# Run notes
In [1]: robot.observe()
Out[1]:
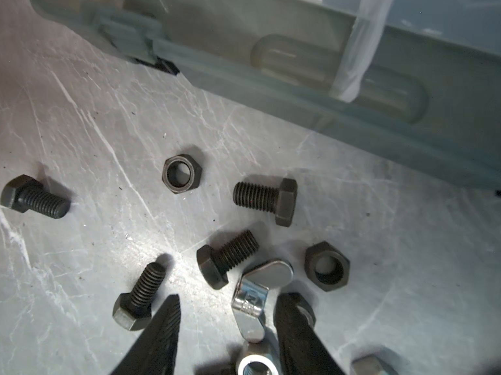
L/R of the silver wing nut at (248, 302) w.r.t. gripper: Right.
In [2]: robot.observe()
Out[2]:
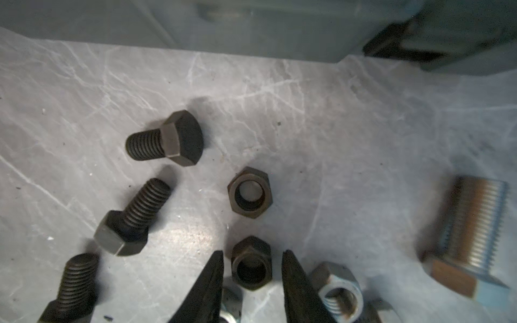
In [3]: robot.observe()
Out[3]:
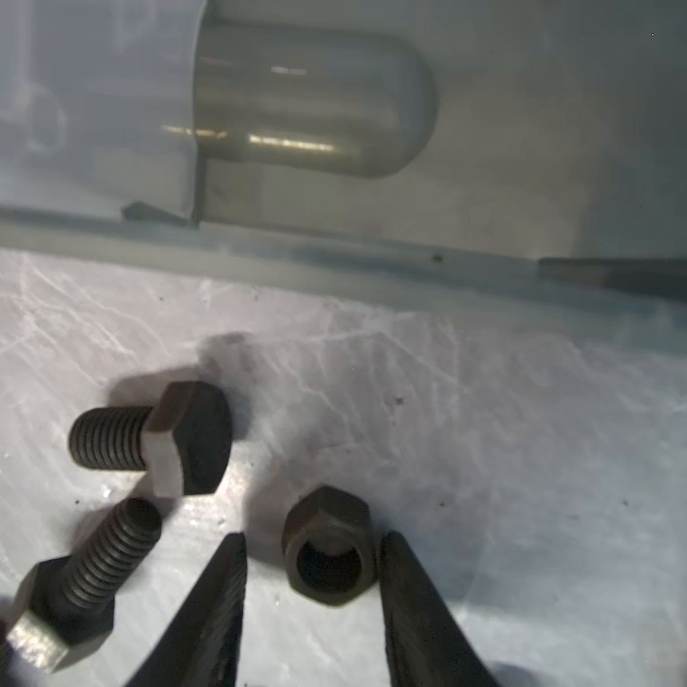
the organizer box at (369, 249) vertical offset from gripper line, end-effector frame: 6 cm up.
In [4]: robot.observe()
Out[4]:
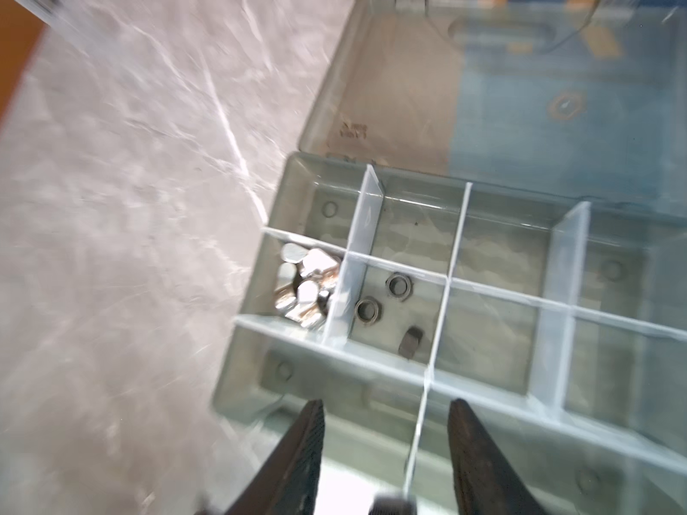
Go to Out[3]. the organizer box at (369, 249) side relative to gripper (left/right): Right.
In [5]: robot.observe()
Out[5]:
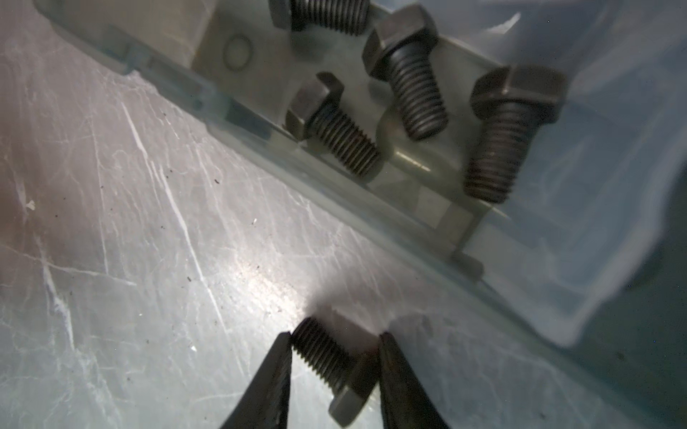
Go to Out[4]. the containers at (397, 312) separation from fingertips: 15 cm.
